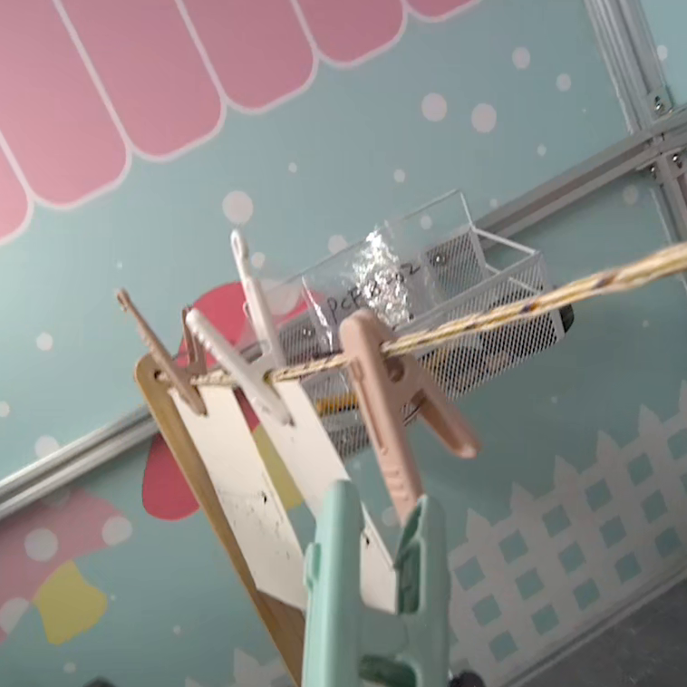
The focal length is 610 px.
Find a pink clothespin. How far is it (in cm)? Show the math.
Location: (394, 383)
Edges: (364, 421), (444, 392)
Span in the image = √((444 − 364)² + (421 − 392)²) = 85 px
Actual span ≈ 2.6 cm
Distance from the camera = focal length × actual span ÷ span in the image = 610 × 2.6 ÷ 85 = 18.7 cm
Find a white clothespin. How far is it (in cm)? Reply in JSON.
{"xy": [249, 372], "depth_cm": 25.4}
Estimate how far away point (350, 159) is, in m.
0.64
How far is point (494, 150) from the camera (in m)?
0.67
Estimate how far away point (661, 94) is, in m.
0.66
